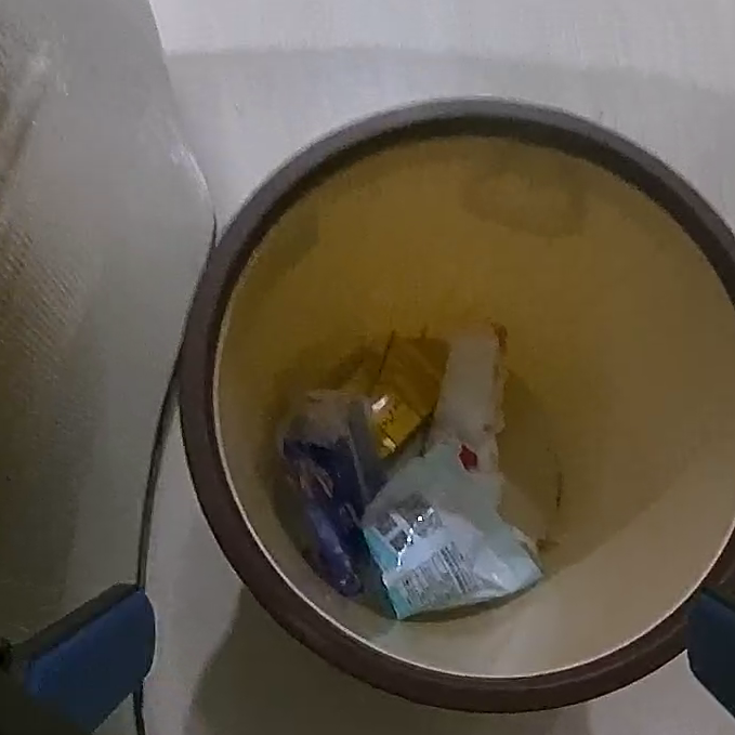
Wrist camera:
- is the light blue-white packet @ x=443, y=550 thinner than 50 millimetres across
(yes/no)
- no
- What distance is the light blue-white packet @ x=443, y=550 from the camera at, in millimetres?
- 467 millimetres
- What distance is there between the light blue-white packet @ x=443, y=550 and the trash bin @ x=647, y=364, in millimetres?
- 159 millimetres
